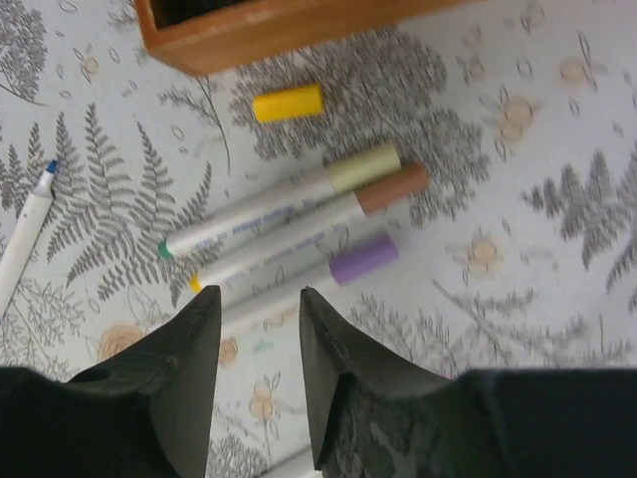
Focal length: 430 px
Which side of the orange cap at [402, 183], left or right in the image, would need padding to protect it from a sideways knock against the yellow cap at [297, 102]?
left
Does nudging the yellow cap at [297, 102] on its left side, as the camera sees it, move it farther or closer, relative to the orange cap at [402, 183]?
closer
